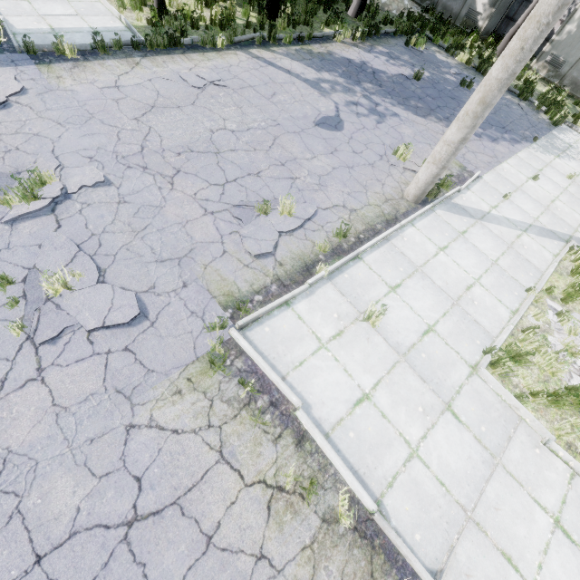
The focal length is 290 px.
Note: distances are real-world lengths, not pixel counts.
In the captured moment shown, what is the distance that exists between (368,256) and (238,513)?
485 centimetres

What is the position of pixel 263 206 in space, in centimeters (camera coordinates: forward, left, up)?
(590, 54, 171)

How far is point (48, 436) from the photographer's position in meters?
3.42

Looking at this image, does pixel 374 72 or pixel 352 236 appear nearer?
pixel 352 236

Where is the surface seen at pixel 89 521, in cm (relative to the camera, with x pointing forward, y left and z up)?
(313, 216, -250)

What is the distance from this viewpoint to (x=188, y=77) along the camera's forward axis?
8.16m

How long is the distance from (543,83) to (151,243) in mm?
22457

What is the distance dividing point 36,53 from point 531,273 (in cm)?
1330

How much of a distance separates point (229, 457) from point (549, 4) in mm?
8012

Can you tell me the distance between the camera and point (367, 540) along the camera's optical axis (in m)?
3.58

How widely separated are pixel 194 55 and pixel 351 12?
34.8 ft

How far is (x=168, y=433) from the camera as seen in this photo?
370 centimetres

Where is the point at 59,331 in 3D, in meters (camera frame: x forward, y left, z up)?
(3.99, 3.18, -0.57)

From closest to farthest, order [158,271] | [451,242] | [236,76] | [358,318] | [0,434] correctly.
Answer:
[0,434] → [158,271] → [358,318] → [451,242] → [236,76]

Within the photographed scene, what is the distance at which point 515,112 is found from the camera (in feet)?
41.6

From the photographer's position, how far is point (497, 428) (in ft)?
15.6

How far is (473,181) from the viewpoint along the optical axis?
344 inches

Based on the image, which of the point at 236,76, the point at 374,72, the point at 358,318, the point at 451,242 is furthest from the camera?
the point at 374,72

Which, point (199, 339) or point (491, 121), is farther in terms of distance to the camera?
point (491, 121)

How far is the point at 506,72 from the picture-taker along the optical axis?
16.7 feet

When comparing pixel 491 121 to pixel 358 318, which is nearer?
pixel 358 318

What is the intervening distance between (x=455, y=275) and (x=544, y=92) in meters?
15.3

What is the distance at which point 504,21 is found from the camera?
19234 mm
